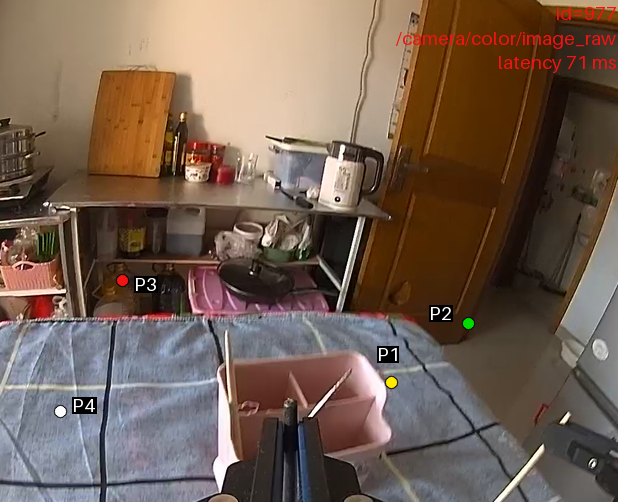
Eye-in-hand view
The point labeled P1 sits 1.8 ft from the camera.
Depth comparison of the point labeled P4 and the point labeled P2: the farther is the point labeled P2.
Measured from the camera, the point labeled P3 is 5.0 ft away.
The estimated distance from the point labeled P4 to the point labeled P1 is 1.6 ft.
